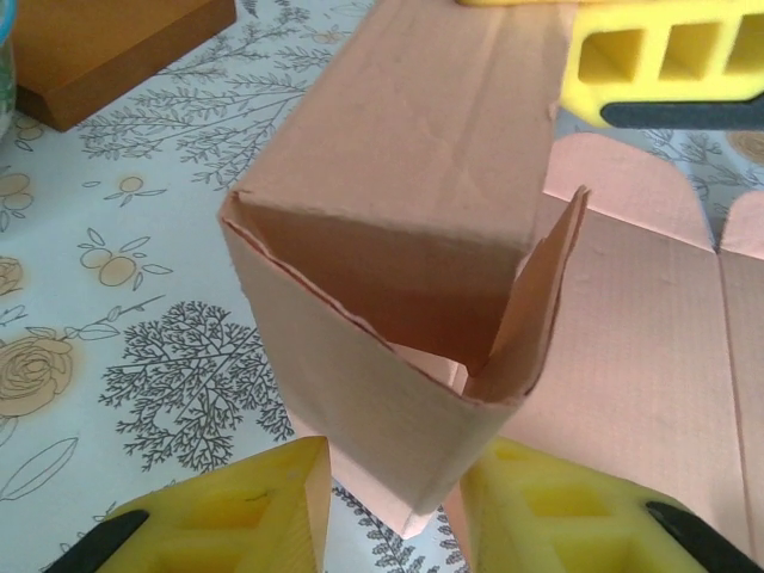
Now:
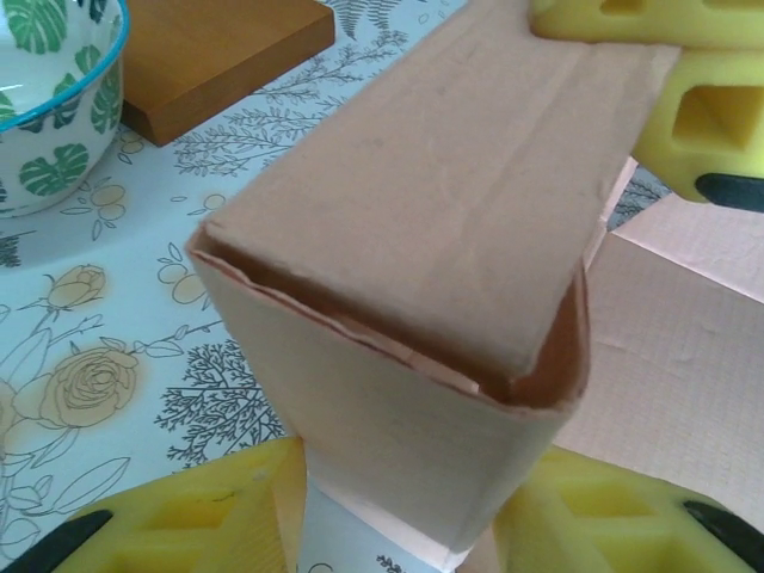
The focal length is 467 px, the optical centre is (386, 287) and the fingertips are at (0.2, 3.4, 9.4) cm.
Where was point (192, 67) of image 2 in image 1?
[89, 47]
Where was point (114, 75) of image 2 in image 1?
[5, 55]
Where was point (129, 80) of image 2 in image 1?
[21, 62]
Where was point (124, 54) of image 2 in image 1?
[13, 34]
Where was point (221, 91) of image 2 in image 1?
[123, 72]
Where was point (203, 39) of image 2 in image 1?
[96, 18]
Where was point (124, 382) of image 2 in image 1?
[60, 368]
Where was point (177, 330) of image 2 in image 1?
[109, 311]
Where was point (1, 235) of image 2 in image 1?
out of view
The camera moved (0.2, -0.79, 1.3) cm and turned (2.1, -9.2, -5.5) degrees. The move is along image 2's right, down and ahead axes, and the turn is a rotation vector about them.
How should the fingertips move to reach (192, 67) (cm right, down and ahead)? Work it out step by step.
In image 1: (89, 47)
Lens distortion: small, but there's too little parallax to triangulate reliably
Depth ≈ 21.0 cm
Right of the camera = (x − centre x) × depth ÷ focal length = (192 − 386) × 21.0 ÷ 467 = -8.7 cm
Down from the camera = (y − centre y) × depth ÷ focal length = (67 − 287) × 21.0 ÷ 467 = -9.9 cm
Offset = (right, down, depth) − fingertips = (-8.7, -9.9, 21.0) − (0.2, 3.4, 9.4) = (-8.9, -13.3, 11.6) cm
Between the fingers? no
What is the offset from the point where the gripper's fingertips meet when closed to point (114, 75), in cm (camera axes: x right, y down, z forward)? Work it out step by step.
In image 1: (5, 55)
Lens distortion: small
Corrected for the turn = (5, 55) rotated by (-2.1, 9.2, 5.5) degrees = (141, 70)
Disparity in x = 141 − 114 = 27 px
Pixels from centre = 141 − 386 = -245 px
Depth = (focal length × move right − pixels from centre × move ahead) ÷ disparity = (467 × 0.2 − (-245) × 1.3) ÷ 27 = (93.4 − (-318.5)) ÷ 27 = 411.9 ÷ 27 = 15.3 cm
Right of the camera ≈ -9.1 cm
Down from the camera ≈ -7.0 cm
Offset = (right, down, depth) − fingertips = (-9.1, -7.0, 15.3) − (0.2, 3.4, 9.4) = (-9.3, -10.4, 5.9) cm
Between the fingers? no
